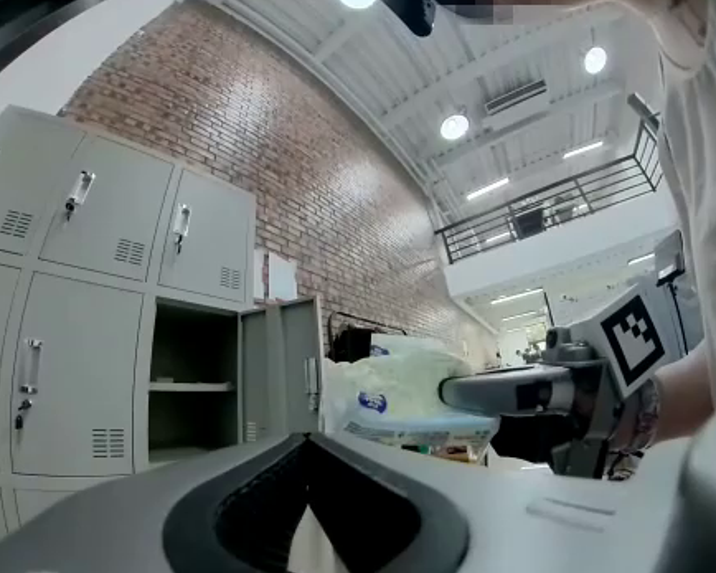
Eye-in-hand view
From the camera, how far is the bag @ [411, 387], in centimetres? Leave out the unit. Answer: 20.2
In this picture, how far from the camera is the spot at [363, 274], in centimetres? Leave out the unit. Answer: 228.5
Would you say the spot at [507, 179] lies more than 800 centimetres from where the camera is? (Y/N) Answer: N
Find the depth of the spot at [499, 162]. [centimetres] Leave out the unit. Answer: 572.9
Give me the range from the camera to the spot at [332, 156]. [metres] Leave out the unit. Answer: 2.603
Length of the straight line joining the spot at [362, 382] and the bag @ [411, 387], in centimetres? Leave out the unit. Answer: 4.3
